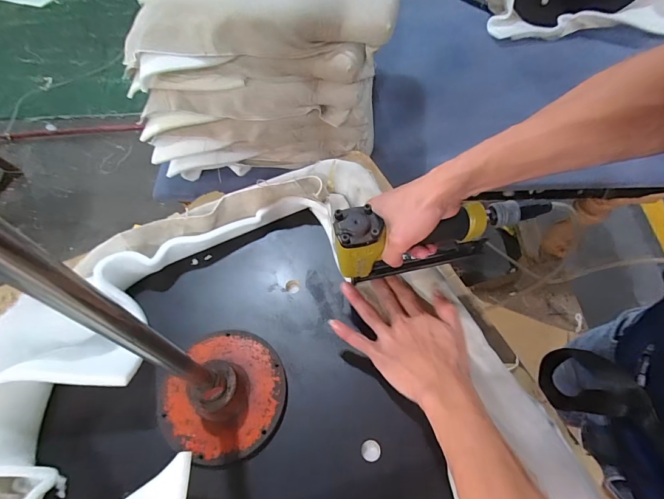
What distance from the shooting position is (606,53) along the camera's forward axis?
4.099ft

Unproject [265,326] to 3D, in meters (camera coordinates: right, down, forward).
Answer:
(-0.085, 0.099, 0.477)

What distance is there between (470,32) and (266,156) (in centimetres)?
88.4

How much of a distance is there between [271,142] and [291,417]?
699 mm

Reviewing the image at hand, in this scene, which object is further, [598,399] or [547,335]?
[547,335]

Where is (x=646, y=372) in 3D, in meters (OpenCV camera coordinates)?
(0.304, 0.119, 0.362)

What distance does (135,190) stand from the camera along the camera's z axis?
2.14 m

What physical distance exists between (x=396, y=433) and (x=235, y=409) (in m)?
0.18

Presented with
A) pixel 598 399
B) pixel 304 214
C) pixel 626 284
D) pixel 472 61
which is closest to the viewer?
pixel 598 399

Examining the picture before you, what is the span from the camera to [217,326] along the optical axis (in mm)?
477

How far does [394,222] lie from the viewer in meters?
0.39

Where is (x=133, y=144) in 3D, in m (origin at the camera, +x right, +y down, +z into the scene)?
(-1.223, -0.647, 2.291)

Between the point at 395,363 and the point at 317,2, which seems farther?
the point at 317,2

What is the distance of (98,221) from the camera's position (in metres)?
2.08

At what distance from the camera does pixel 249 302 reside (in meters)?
0.50

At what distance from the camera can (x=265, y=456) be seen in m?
0.40

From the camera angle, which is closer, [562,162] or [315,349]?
[562,162]

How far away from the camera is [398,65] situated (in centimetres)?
117.3

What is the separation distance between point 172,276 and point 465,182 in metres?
0.40

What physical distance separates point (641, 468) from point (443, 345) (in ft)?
0.73

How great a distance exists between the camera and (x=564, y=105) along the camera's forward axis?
32.6 centimetres

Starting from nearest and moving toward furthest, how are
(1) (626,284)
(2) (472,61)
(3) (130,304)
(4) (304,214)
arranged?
(3) (130,304) < (4) (304,214) < (2) (472,61) < (1) (626,284)

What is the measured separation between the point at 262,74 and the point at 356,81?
197 millimetres
